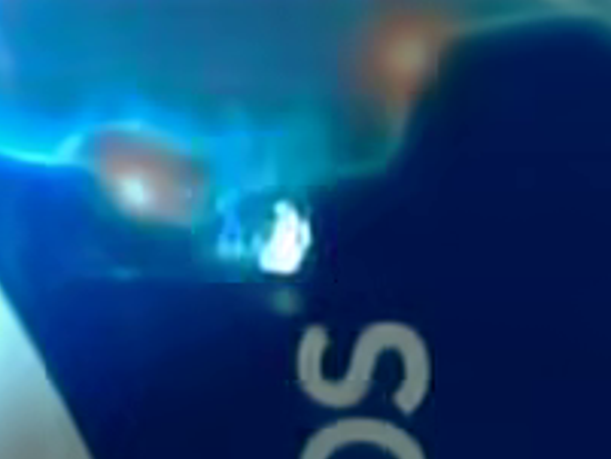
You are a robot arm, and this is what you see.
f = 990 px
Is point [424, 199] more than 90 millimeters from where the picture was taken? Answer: nope
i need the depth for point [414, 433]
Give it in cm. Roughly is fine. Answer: 6 centimeters
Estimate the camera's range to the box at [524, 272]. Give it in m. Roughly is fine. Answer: 0.05 meters
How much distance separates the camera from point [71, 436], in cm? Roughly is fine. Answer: 6 centimeters
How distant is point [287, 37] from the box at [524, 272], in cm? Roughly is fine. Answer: 2 centimeters
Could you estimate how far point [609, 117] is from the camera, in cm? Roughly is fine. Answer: 5 centimeters
